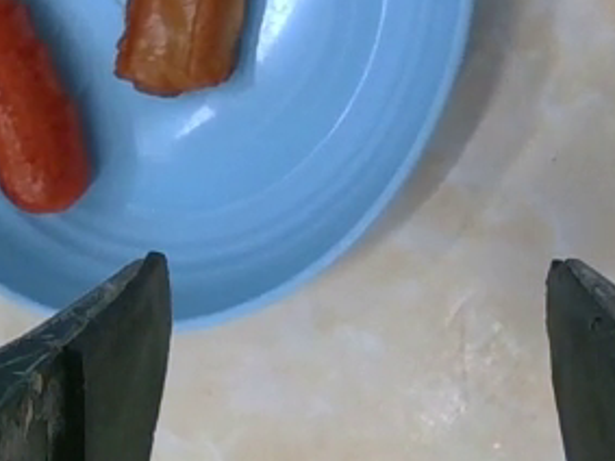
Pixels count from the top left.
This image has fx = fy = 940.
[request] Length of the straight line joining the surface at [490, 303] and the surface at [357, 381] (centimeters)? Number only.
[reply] 4.4
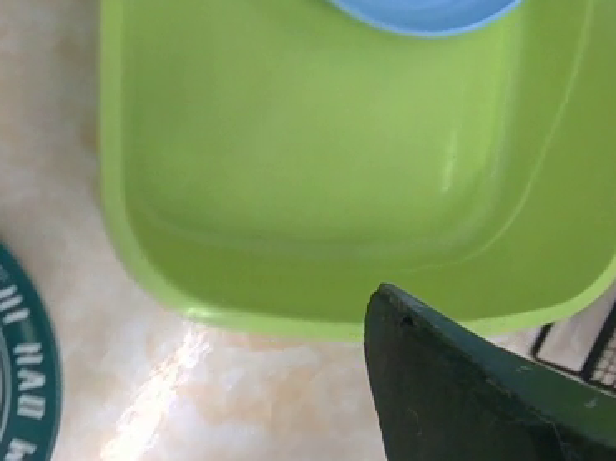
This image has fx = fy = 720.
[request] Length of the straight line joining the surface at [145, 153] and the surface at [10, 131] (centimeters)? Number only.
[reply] 6.5
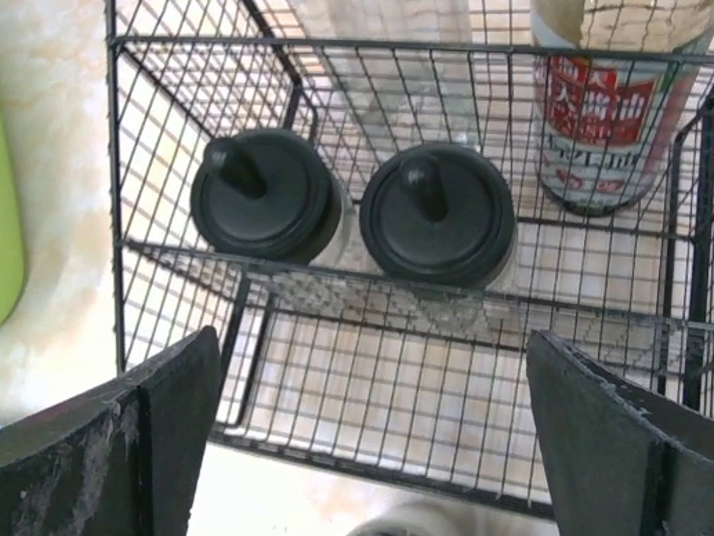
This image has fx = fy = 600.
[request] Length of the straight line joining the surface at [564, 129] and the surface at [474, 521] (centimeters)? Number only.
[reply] 21.9
